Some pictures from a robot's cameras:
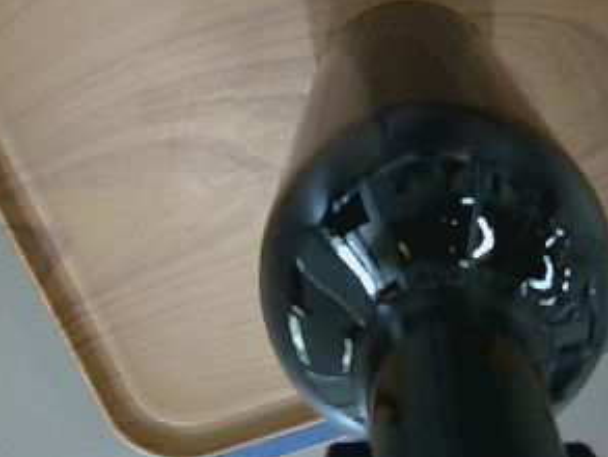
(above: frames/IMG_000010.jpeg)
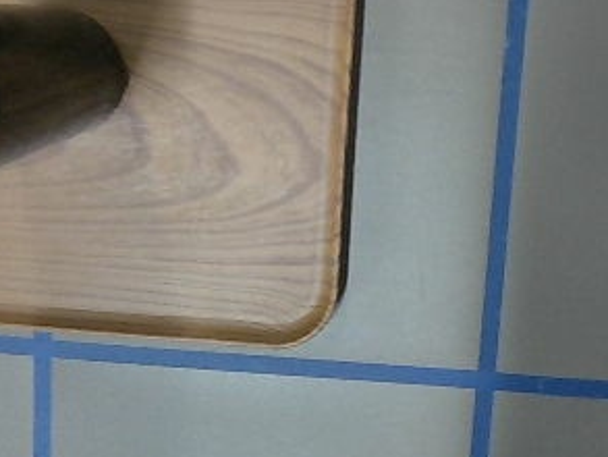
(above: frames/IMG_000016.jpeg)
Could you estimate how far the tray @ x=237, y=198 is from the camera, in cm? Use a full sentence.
The estimated depth of the tray @ x=237, y=198 from the camera is 50.4 centimeters.
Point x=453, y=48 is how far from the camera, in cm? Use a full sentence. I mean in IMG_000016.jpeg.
From where the picture was taken, point x=453, y=48 is about 47.4 centimeters away.
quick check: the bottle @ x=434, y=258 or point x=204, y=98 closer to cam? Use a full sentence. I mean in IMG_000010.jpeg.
Out of the bottle @ x=434, y=258 and point x=204, y=98, closest to the camera is the bottle @ x=434, y=258.
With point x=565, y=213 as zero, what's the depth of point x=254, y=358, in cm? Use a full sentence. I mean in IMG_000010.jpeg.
Taking point x=565, y=213 as the reference, point x=254, y=358 is farther away by 22.2 centimeters.
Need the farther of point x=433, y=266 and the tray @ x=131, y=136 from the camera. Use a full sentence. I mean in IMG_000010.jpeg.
Out of point x=433, y=266 and the tray @ x=131, y=136, the one further from the camera is the tray @ x=131, y=136.
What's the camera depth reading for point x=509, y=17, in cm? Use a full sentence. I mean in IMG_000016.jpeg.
Along the camera's viewing axis, point x=509, y=17 is 46.7 centimeters out.
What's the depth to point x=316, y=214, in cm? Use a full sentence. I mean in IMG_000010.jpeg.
From the lens, point x=316, y=214 is about 18.6 centimeters away.
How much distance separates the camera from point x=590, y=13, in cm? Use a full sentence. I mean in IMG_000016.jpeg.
In camera coordinates, point x=590, y=13 has a depth of 46.1 centimeters.
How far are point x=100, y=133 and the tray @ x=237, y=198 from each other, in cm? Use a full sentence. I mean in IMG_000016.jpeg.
The real-world distance between point x=100, y=133 and the tray @ x=237, y=198 is approximately 7.8 centimeters.
